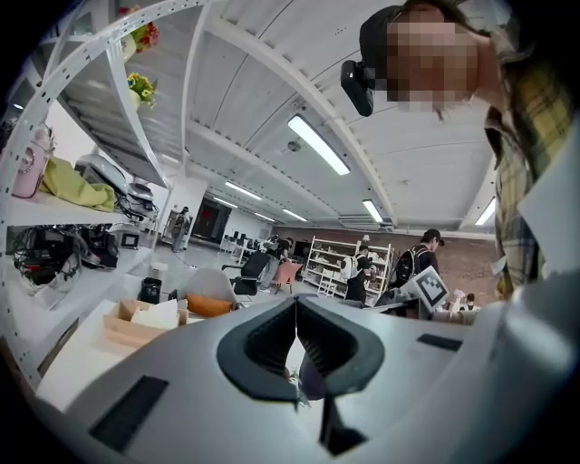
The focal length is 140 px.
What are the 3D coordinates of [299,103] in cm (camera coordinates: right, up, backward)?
(8.6, 169.5, -143.2)

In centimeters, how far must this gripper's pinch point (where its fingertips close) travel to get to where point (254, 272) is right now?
198.6

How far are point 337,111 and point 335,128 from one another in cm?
25.5

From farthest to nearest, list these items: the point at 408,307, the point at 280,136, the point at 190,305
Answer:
the point at 280,136 > the point at 190,305 > the point at 408,307

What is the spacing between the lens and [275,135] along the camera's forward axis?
2.150 metres

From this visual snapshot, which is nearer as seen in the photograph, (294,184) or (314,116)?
(314,116)

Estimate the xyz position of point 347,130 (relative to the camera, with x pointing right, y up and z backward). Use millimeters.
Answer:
(755, 1402, -1574)

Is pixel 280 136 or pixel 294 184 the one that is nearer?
pixel 280 136

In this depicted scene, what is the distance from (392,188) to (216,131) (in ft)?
12.950

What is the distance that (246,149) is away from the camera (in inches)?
107.16

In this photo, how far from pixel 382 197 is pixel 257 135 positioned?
2872 mm

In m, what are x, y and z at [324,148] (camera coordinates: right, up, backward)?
(0.441, 1.150, -1.705)

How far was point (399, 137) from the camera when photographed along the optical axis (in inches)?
55.51

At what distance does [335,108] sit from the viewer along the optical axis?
4.521 ft

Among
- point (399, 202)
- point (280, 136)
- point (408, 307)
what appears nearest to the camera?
point (408, 307)

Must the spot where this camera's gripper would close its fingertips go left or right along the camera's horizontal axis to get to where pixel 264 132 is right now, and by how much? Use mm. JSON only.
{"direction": "left", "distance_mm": 526}

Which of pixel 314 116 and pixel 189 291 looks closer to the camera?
pixel 189 291

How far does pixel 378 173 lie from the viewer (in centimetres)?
229.6

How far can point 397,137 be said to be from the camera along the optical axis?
142.2 centimetres

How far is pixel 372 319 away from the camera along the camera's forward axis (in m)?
0.067

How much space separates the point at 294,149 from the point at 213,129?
1886mm

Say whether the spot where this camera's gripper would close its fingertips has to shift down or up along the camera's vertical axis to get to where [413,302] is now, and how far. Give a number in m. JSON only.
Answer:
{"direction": "down", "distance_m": 0.060}

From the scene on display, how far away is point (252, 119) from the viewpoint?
6.091ft

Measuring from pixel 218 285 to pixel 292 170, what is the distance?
2.936 m

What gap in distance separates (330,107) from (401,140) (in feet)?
3.668

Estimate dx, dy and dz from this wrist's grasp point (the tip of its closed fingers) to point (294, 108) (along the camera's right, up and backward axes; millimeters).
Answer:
(19, 1757, -1413)

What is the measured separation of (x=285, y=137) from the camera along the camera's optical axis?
215.0cm
